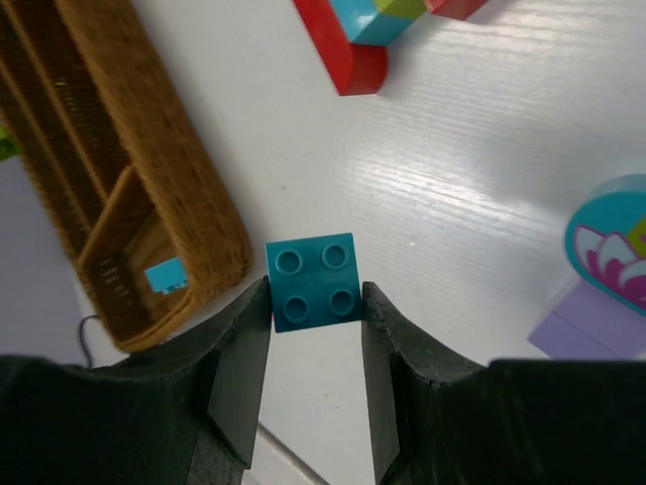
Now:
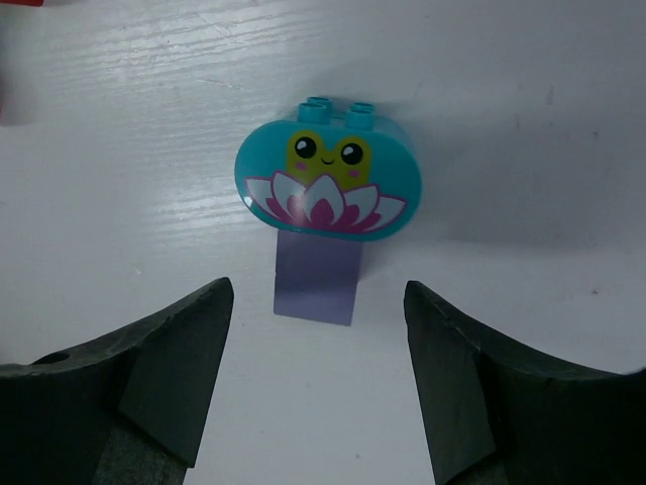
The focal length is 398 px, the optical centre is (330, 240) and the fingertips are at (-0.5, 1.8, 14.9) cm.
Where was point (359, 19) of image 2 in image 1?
out of view
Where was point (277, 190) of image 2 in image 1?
[604, 248]
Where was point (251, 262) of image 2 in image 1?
[512, 282]
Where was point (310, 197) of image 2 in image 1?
[634, 268]
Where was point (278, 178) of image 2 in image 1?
[613, 239]
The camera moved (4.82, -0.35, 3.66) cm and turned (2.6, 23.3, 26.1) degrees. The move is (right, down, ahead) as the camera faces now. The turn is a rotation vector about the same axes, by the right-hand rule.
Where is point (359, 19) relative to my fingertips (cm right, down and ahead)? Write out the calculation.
Same point in image 1: out of view, so can't triangulate
Estimated depth ≈ 13.6 cm
Right of the camera = (x - centre x) * depth / focal length = (359 - 330) * 13.6 / 398 = 1.0 cm
Down from the camera = (y - centre y) * depth / focal length = (19 - 240) * 13.6 / 398 = -7.6 cm
From the fingertips = (right, down, depth) - fingertips = (1.0, -7.6, 13.6) - (-0.5, 1.8, 14.9) = (1.5, -9.4, -1.3) cm
Is that point where the fingertips would close? no
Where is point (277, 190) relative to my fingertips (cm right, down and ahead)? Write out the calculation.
Same point in image 1: (604, 248)
Lens distortion: small
Corrected for the turn = (604, 248) rotated by (-2.6, -23.3, -26.1) degrees = (397, 194)
Shift in x = 397 - 277 = 120 px
Pixels from centre = 397 - 330 = 67 px
Depth = (focal length * move right - pixels from centre * move ahead) / shift = (398 * 4.82 - 67 * 3.66) / 120 = (1918.36 - 245.22) / 120 = 1673.14 / 120 = 13.9 cm
Right of the camera = (x - centre x) * depth / focal length = (277 - 330) * 13.9 / 398 = -1.9 cm
Down from the camera = (y - centre y) * depth / focal length = (190 - 240) * 13.9 / 398 = -1.7 cm
From the fingertips = (right, down, depth) - fingertips = (-1.9, -1.7, 13.9) - (-0.5, 1.8, 14.9) = (-1.4, -3.5, -1.0) cm
Is that point where the fingertips would close? no
